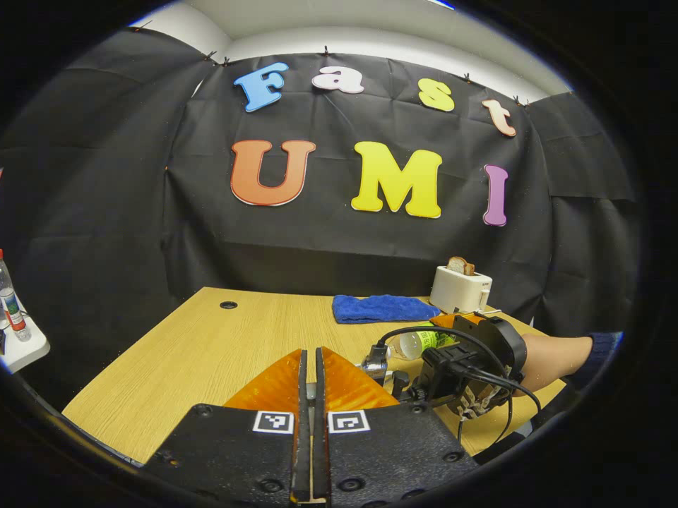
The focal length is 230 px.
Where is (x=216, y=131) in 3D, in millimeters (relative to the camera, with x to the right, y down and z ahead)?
(-463, -561, 662)

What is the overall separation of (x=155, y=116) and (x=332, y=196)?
0.79m

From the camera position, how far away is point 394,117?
724 mm

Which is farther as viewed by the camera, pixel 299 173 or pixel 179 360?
pixel 299 173

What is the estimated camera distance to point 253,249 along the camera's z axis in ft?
2.32

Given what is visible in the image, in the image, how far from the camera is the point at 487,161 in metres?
0.75

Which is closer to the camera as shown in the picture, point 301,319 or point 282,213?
point 301,319

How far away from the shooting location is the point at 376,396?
74 mm

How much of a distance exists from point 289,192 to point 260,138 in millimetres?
289

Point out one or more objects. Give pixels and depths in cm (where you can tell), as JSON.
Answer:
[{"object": "white toaster", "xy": [460, 289], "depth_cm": 60.9}, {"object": "blue cloth", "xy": [384, 308], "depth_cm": 62.6}, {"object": "bottle", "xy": [418, 343]}]

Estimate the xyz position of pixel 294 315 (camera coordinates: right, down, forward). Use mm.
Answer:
(-117, 189, 577)

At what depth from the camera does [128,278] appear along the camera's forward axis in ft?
1.59

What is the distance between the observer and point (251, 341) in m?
0.41

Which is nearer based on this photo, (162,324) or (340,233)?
(162,324)

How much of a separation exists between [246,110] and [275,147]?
0.27 m

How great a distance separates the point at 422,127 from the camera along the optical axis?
2.403ft

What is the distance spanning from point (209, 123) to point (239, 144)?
0.20 meters

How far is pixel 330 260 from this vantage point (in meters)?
0.74
